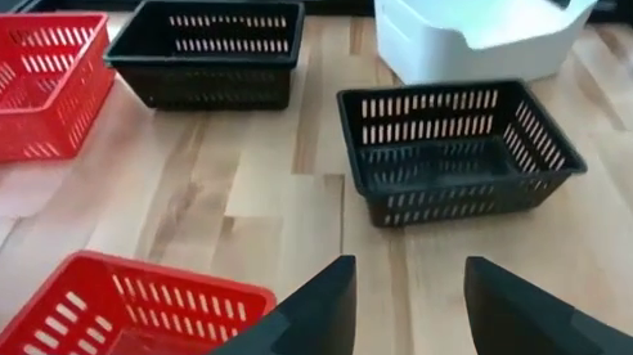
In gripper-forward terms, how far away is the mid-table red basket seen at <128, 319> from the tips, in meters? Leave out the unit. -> 0.105
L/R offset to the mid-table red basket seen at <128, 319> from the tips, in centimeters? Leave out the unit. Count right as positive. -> -15.4
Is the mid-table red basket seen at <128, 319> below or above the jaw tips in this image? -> below
